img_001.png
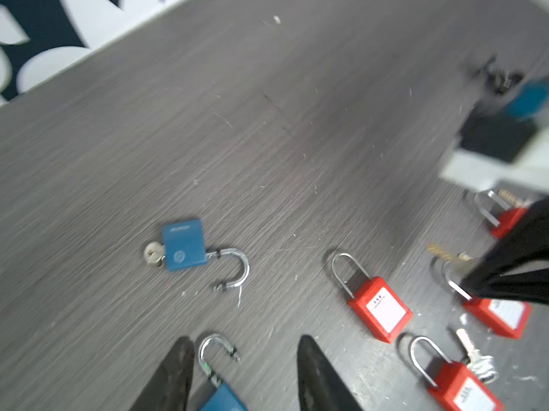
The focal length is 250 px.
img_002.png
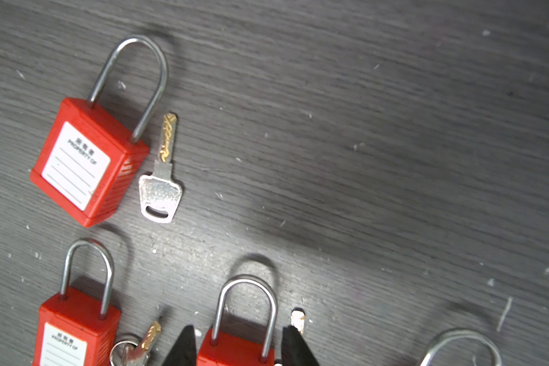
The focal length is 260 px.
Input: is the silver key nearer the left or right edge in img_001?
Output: right
